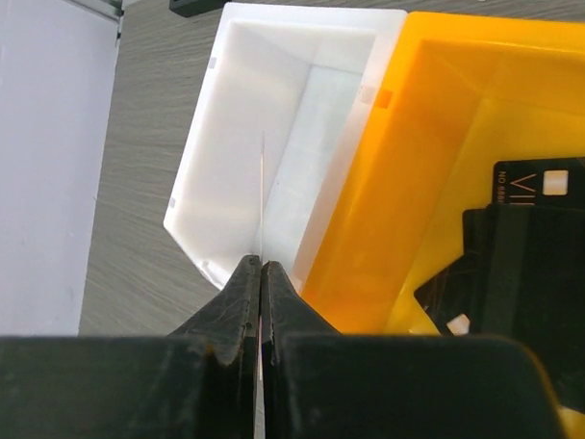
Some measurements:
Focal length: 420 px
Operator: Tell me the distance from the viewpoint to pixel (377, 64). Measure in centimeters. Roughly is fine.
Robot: approximately 19 cm
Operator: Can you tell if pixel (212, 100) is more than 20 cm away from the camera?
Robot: yes
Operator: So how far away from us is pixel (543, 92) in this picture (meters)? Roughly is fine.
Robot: approximately 0.18 m
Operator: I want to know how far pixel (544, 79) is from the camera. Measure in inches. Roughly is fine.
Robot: approximately 7 in
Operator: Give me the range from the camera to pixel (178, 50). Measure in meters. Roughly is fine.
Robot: approximately 0.41 m
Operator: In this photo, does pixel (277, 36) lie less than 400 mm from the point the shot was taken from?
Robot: yes
